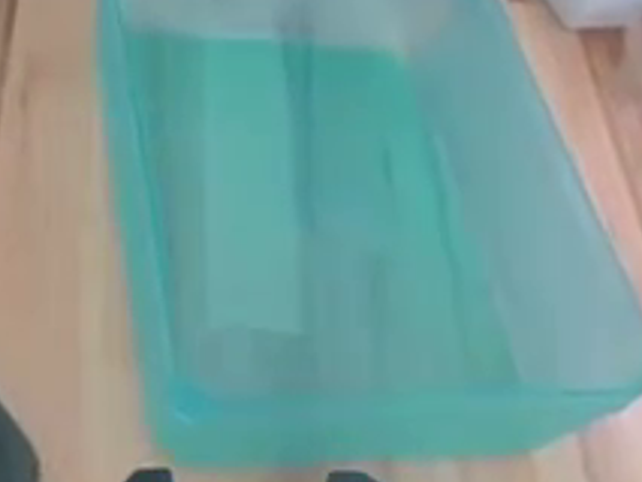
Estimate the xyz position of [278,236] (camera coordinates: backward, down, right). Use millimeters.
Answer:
(-445, -1, -20)

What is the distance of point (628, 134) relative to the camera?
1.900 ft

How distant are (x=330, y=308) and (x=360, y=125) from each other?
12.0 centimetres

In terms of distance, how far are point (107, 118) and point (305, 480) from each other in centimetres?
19.5

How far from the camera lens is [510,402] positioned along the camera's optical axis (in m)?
0.357

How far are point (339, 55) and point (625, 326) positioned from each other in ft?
0.739

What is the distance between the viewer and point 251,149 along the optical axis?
47.4cm

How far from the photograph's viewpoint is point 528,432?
0.389 meters

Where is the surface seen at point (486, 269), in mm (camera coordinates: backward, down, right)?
(-475, 15, 76)

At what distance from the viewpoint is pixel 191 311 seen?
0.403 meters

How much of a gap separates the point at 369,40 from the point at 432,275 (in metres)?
0.153

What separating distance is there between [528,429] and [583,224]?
0.087m

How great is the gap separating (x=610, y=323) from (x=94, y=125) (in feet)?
0.782

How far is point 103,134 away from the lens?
0.450 metres

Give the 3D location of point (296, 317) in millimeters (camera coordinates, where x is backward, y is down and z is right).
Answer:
(-420, 33, -11)

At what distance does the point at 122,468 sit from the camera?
0.350 metres

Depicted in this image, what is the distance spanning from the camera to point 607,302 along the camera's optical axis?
39.8 centimetres

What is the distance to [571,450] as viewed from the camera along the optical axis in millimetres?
427
